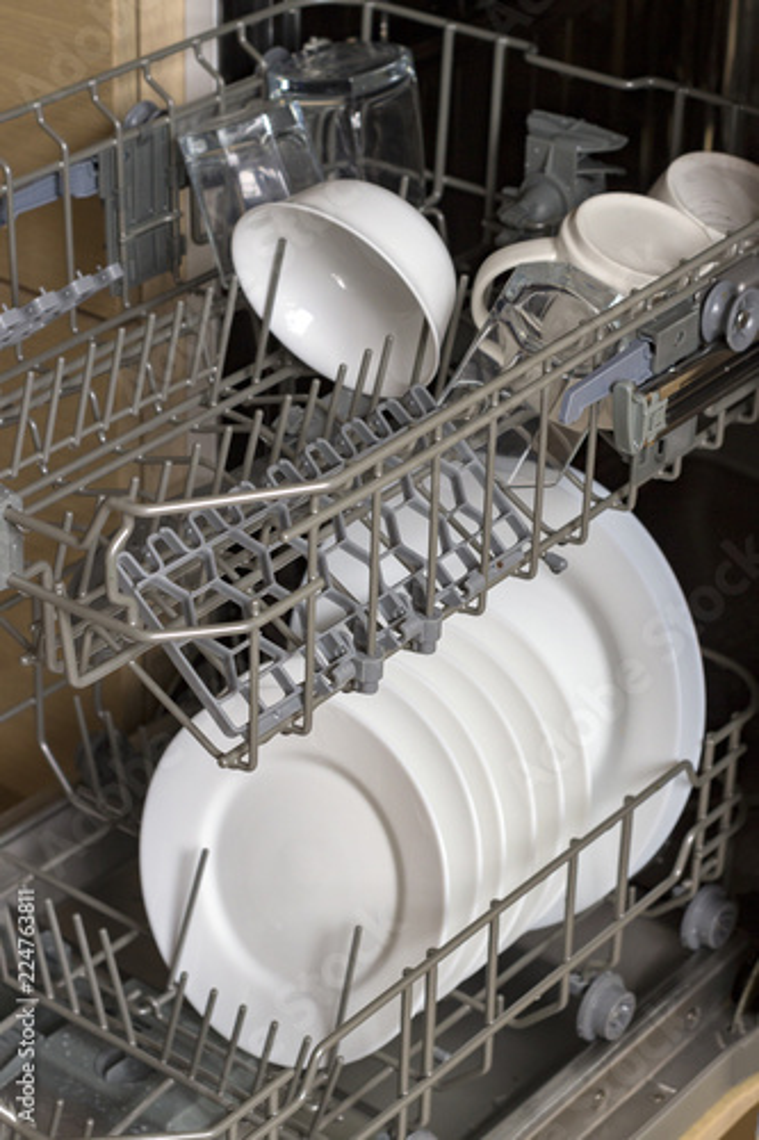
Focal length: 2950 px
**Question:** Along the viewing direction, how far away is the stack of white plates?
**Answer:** Approximately 1.55 metres

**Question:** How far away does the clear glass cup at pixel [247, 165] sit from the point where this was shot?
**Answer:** Approximately 1.62 metres

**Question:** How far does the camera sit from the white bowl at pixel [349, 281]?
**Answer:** Approximately 1.63 metres

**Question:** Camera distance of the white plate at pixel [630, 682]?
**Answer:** Approximately 1.64 metres

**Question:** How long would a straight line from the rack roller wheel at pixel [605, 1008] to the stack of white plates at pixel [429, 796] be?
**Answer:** Approximately 0.16 metres

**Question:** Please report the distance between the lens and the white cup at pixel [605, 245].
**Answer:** Approximately 1.54 metres

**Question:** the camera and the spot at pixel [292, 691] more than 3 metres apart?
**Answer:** No

